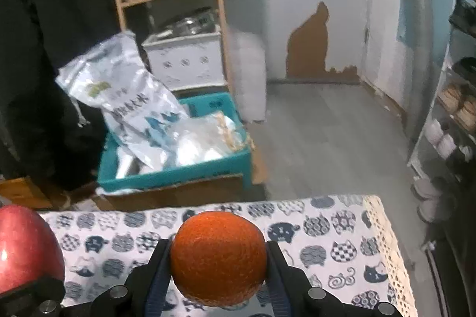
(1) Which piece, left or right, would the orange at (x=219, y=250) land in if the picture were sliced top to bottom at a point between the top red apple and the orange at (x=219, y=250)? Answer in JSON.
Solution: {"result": "right"}
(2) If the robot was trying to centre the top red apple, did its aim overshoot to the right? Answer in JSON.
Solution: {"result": "yes"}
